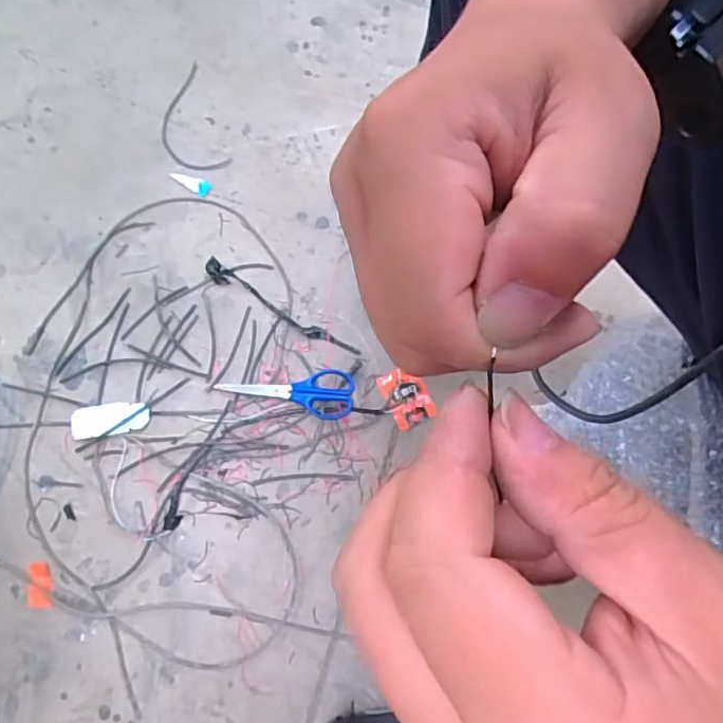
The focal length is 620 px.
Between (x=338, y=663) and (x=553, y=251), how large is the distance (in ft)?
2.169

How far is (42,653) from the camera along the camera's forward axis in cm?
68.8

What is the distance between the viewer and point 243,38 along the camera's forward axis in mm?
880

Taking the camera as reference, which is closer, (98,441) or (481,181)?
(481,181)

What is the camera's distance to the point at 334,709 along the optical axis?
662 mm

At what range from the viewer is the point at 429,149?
130mm

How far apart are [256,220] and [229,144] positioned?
0.117 metres

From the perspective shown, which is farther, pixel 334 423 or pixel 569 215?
pixel 334 423

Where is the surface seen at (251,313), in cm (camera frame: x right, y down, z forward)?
(-13.8, -6.0, 77.9)

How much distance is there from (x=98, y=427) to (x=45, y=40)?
1.878ft

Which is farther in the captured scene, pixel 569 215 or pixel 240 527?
pixel 240 527

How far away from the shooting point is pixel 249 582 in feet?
2.300

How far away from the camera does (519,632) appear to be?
0.105m

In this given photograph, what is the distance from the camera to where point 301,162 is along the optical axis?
0.834 m

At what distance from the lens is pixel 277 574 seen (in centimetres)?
70.1

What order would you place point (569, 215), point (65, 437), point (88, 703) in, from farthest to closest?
point (65, 437) > point (88, 703) > point (569, 215)

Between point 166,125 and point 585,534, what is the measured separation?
2.806ft

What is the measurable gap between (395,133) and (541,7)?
0.206 ft

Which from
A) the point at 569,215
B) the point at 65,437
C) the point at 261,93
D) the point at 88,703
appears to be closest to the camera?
the point at 569,215

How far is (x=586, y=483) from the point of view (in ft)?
0.418

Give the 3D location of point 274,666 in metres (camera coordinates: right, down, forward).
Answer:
(-0.095, 0.332, 0.677)

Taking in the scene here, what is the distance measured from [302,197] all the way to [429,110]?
719 millimetres

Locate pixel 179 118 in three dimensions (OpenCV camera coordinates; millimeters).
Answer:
(-246, -327, 843)
